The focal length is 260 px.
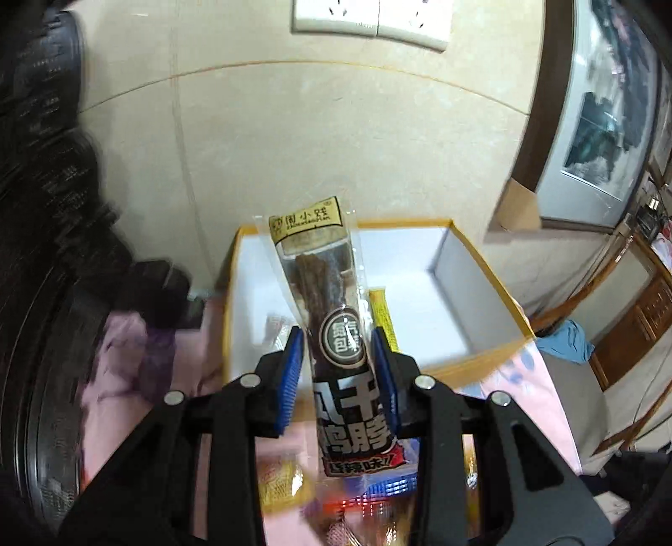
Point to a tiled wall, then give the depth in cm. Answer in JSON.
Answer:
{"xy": [336, 147], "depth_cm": 27.8}

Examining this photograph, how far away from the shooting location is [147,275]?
0.830 ft

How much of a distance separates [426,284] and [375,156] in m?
0.241

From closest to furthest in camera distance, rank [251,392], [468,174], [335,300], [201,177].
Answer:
[251,392] < [335,300] < [201,177] < [468,174]

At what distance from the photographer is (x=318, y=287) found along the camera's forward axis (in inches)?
4.95

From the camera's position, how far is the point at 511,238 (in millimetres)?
439

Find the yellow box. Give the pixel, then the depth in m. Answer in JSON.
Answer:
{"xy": [483, 277], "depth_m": 0.313}

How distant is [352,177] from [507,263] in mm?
430

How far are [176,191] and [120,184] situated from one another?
0.301ft

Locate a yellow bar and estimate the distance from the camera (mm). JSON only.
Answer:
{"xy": [383, 313], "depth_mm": 367}

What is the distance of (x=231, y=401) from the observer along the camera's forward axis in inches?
2.63

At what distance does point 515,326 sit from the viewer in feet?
0.830

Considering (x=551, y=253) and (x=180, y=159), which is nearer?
(x=180, y=159)

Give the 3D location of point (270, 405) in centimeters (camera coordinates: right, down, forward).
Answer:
(-2.0, 4.3, 7.0)

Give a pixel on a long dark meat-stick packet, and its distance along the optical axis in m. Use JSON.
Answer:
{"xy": [332, 319], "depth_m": 0.118}

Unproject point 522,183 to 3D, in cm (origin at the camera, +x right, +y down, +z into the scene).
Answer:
(29.1, -13.0, 30.9)

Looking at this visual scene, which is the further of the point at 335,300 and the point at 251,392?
the point at 335,300

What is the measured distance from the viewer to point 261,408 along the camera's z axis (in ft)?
0.226

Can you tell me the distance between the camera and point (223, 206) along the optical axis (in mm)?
304

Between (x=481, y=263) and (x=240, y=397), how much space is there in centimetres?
34.0

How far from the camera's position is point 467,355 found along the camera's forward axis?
0.334 m
